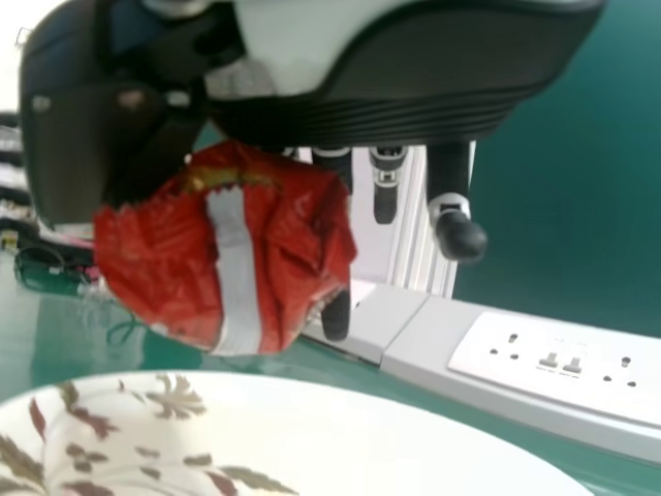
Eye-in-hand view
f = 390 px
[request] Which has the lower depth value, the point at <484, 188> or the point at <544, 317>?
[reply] The point at <544, 317>
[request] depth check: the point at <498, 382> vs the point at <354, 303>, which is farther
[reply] The point at <354, 303>
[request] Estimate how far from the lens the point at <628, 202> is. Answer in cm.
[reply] 34.8 cm
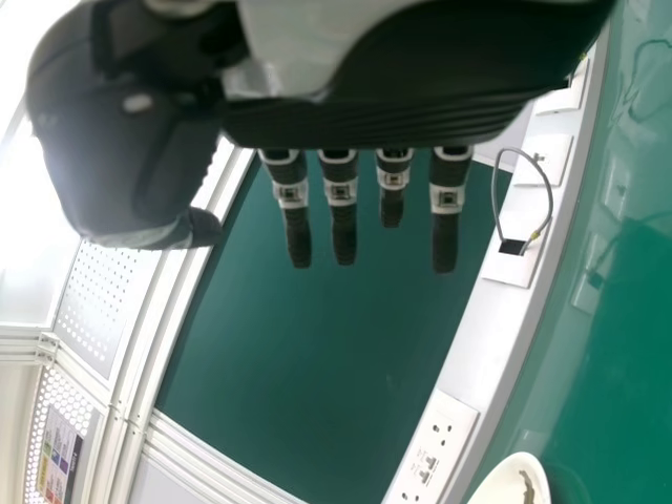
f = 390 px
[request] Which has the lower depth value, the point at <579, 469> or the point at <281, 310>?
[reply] The point at <579, 469>
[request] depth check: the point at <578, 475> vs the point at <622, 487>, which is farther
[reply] The point at <578, 475>
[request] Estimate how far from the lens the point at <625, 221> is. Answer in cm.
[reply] 31.0 cm
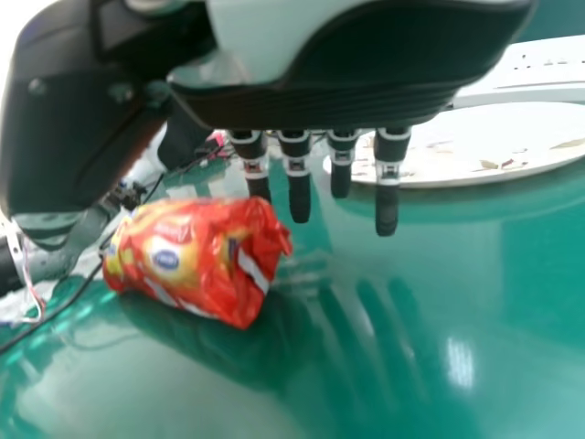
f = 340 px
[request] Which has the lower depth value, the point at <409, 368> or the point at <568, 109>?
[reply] The point at <409, 368>
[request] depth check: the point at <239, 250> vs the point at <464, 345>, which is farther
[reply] The point at <239, 250>
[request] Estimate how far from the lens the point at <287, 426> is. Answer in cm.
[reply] 10.0 cm
